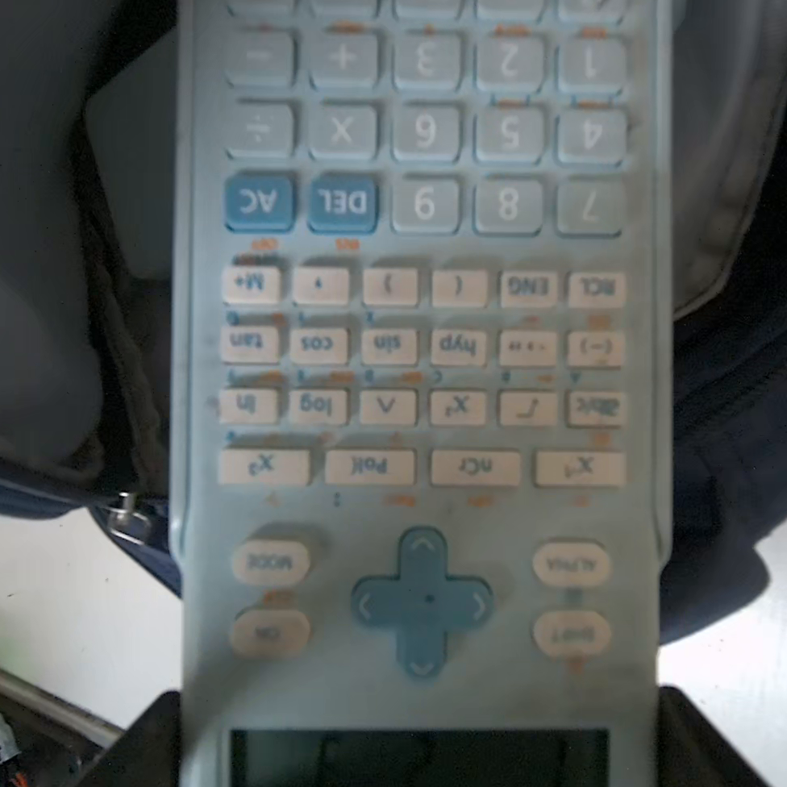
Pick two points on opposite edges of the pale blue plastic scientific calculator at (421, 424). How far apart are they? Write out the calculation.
Real size ≈ 7.8 cm
Opposite edges: (170, 424), (672, 424)
Apparent size = 672 - 170 = 502 px
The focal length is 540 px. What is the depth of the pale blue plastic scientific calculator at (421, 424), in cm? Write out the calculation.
Distance from the camera = focal length × real size / apparent size = 540 × 7.8 / 502 = 8.4 cm
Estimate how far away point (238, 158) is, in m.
0.085
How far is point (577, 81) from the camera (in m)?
0.085
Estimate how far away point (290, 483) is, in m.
0.083
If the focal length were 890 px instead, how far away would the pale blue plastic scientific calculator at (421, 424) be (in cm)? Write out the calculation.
Distance from the camera = focal length × real size / apparent size = 890 × 7.8 / 502 = 13.8 cm
